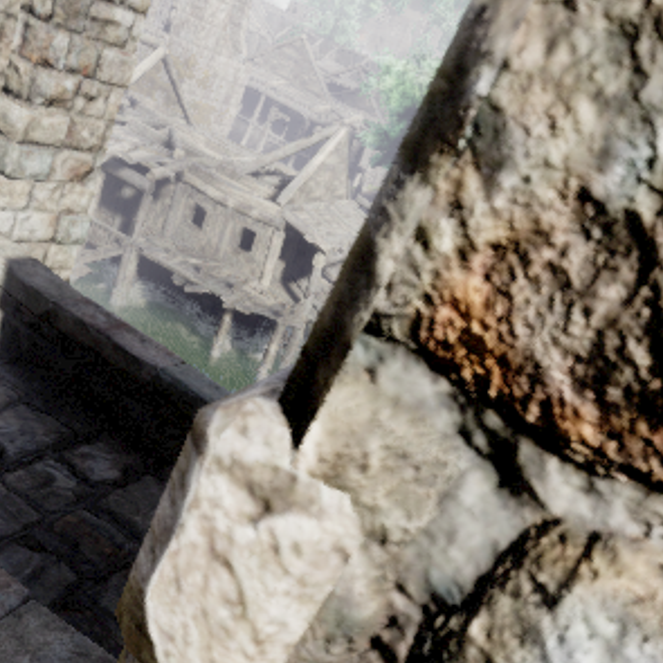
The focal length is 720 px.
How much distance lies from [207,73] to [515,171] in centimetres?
4907

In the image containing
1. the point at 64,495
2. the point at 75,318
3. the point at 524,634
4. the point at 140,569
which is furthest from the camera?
the point at 75,318

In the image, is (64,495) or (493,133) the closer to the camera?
(493,133)

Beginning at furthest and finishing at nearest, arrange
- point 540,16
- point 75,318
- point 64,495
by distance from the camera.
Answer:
point 75,318
point 64,495
point 540,16

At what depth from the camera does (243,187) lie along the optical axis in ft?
107

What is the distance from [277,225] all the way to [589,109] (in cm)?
2942

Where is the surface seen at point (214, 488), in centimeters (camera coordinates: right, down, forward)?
(-11, 15, 67)

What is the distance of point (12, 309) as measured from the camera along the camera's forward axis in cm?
663

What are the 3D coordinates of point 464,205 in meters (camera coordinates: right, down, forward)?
(0.09, -0.08, 0.57)

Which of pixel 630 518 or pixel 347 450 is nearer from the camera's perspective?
pixel 630 518

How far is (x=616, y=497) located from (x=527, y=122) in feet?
0.89

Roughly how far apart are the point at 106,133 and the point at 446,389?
25.9 ft

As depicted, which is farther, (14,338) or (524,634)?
(14,338)

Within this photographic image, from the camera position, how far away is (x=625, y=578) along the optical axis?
21.8 inches

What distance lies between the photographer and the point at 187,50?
148 feet

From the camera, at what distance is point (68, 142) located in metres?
7.39

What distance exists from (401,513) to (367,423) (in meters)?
0.08

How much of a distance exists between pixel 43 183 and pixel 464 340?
24.7 feet

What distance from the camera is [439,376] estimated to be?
0.59 meters

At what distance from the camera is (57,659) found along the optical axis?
2926 mm

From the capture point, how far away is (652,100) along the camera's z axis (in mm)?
522

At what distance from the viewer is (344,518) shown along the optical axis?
2.05ft

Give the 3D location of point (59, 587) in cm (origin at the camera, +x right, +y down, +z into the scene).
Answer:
(-177, 166, 427)
